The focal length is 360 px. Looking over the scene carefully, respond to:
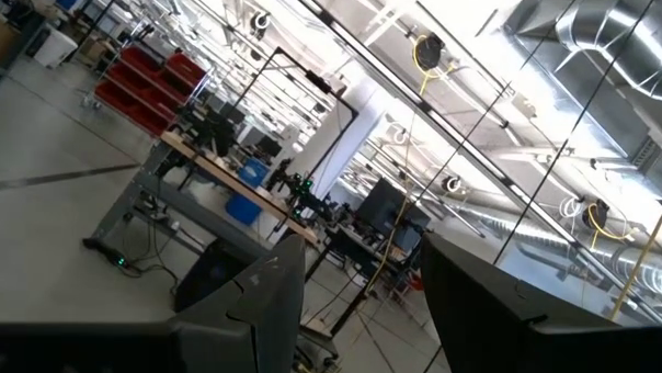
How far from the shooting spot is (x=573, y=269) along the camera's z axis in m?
4.839

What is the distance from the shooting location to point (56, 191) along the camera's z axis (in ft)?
8.029

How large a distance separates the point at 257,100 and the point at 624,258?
4.781 meters

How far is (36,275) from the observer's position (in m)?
1.630

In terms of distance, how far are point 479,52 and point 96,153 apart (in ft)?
12.556

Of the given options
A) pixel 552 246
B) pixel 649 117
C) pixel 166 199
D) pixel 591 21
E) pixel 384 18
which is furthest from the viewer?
pixel 552 246

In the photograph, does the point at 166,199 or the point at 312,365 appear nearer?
the point at 166,199

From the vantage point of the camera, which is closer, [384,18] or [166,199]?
[166,199]

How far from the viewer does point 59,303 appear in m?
1.571

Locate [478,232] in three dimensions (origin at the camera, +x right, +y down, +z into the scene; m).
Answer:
(2.093, 0.648, 5.039)

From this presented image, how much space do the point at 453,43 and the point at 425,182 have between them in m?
1.897

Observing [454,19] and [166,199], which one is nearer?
[166,199]

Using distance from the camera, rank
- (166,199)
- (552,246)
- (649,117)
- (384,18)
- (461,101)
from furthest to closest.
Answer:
(552,246) > (461,101) > (384,18) > (649,117) > (166,199)

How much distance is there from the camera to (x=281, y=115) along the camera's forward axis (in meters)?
4.248

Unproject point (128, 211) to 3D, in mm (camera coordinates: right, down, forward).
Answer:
(-1365, 167, 2365)

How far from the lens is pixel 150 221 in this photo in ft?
7.969

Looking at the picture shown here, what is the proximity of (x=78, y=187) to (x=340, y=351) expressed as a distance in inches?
102.68

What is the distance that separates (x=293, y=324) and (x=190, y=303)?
2.339 meters

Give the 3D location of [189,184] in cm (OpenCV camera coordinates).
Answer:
(-116.2, -1.3, 288.8)

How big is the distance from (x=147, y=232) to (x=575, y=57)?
3459 millimetres

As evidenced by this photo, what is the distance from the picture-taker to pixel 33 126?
3.144 metres

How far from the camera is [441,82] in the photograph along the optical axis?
3.856 m

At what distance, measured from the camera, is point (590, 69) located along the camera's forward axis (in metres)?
2.561
